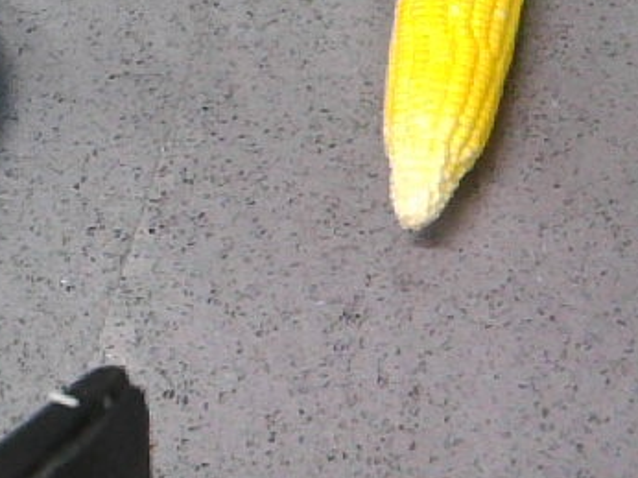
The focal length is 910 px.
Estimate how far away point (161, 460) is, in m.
0.283
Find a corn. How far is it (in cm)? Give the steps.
Position in the image: (458, 11)
Edge pixels: (393, 31), (511, 54)
Apparent span = √((511 - 393)² + (54 - 31)²) = 120 px
Physical span ≈ 4.6 cm
Depth = focal length · physical span / apparent span = 910 · 4.6 / 120 = 34.9 cm
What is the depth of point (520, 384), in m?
0.295
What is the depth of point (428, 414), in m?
0.290
